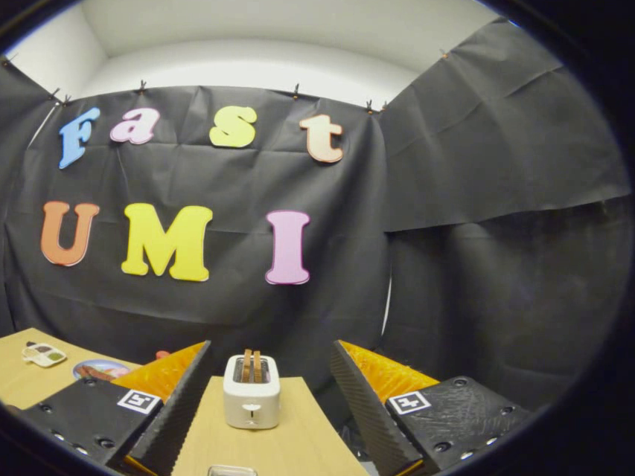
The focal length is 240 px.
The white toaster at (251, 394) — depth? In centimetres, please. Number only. 35.9
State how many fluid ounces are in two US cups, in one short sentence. Two US cups contain 16 fluid ounces.
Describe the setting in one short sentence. It is an indoor space with light tables in front of black sheets hung along the walls.
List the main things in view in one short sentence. A toaster with bread in it, colorful letters on a black backdrop, a divided dish, a round plate and two gripper fingers are in view.
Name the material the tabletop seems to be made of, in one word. Wood
